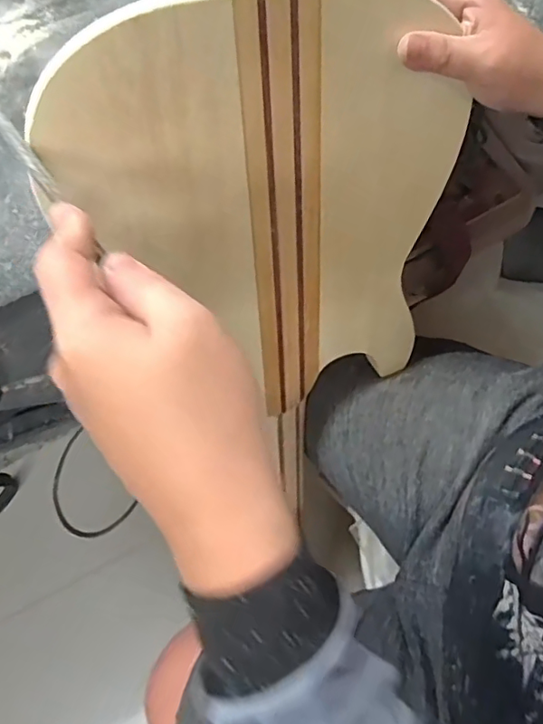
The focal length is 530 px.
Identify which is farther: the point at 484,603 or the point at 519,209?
the point at 519,209

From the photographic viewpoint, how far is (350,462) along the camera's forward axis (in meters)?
0.590

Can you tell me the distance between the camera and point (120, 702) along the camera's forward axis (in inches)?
46.79

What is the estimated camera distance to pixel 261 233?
0.396 metres

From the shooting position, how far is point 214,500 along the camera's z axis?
23.3 cm

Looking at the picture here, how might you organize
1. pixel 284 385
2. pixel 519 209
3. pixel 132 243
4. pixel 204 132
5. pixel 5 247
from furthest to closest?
pixel 519 209 → pixel 284 385 → pixel 5 247 → pixel 132 243 → pixel 204 132

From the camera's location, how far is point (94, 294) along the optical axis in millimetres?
246

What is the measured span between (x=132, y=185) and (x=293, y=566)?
0.238 m

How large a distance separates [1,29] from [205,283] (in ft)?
0.953

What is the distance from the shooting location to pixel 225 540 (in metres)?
0.236

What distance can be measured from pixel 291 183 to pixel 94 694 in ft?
3.788

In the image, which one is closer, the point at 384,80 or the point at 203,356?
the point at 203,356

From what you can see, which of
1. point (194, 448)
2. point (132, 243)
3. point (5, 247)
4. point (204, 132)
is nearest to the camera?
point (194, 448)

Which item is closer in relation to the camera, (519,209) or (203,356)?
(203,356)

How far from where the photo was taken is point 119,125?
304 millimetres

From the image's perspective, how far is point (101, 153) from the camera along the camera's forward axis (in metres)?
0.312

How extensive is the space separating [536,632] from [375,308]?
271 millimetres

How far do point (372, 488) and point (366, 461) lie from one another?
0.027 meters

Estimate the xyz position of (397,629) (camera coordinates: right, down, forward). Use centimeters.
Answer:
(11.5, 23.0, 52.9)

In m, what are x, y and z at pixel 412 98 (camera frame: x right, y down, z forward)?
(0.104, -0.195, 0.357)

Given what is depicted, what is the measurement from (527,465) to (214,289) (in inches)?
10.73

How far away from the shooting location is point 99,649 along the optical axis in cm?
120.7

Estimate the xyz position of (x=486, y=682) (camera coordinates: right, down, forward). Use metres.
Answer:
(0.142, 0.203, 0.391)
